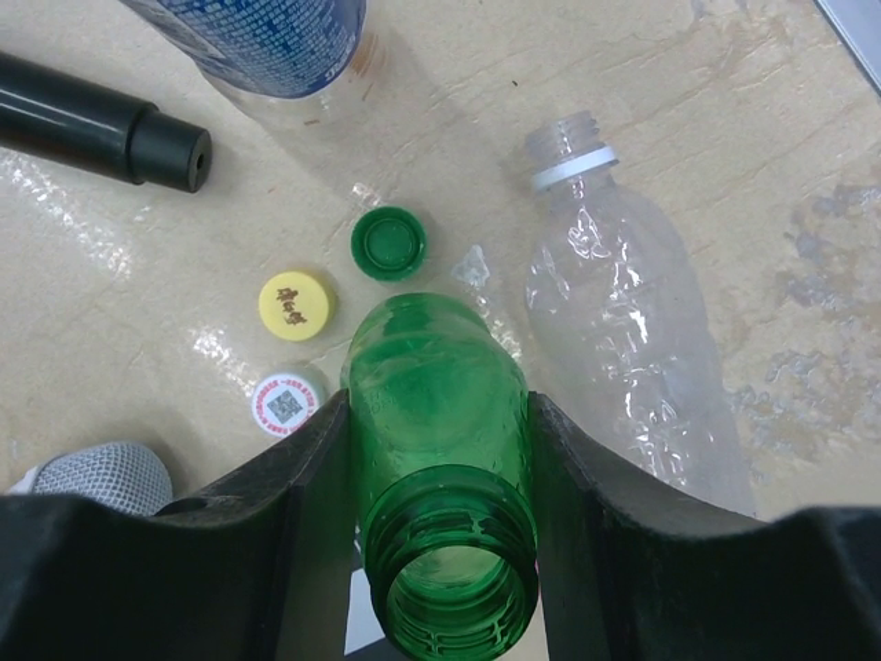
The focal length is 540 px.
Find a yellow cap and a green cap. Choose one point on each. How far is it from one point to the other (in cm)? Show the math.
Yellow cap: at (298, 300), depth: about 22.0 cm
Green cap: at (388, 243), depth: about 22.3 cm
Offset across the image: about 4.4 cm
Depth offset = 22.3 - 22.0 = 0.3 cm
Total distance = sqrt(offset across the image^2 + depth offset^2) = sqrt(4.4^2 + 0.3^2) = 4.4 cm
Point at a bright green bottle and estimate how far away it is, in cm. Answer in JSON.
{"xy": [441, 455], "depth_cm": 10.7}
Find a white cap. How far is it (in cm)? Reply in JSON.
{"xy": [288, 404], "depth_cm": 23.0}
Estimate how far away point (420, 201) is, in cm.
22.7
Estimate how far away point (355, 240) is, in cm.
22.1
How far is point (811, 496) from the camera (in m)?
0.27
